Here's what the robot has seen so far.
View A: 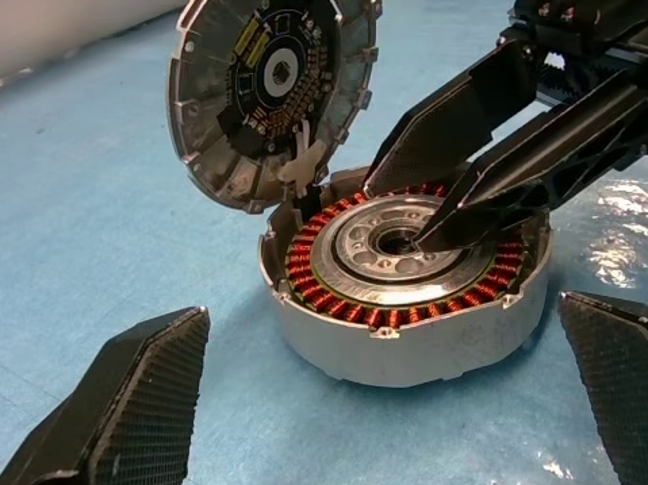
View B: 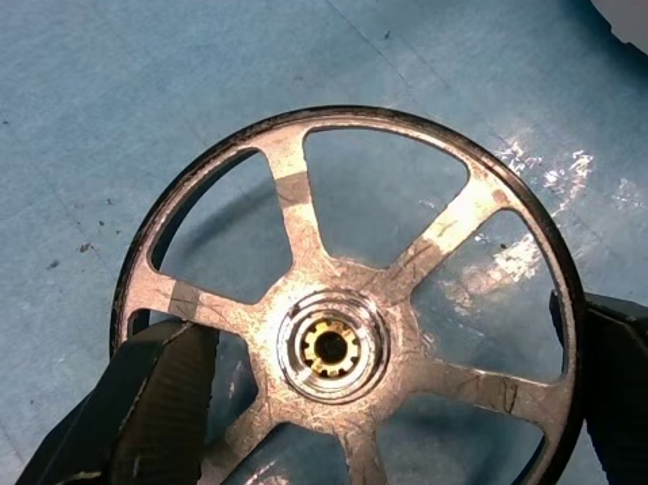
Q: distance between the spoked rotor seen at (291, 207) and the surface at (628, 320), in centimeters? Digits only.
5.4
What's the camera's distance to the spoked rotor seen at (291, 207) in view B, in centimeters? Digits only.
9.0
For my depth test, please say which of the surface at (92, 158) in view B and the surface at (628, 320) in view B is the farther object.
surface at (92, 158) in view B
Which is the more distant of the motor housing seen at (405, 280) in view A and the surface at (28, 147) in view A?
surface at (28, 147) in view A
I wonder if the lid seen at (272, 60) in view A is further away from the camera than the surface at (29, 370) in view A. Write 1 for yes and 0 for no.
0
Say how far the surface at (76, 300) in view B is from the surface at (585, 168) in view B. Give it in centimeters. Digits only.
13.0
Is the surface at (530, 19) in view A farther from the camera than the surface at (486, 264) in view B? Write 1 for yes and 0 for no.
1
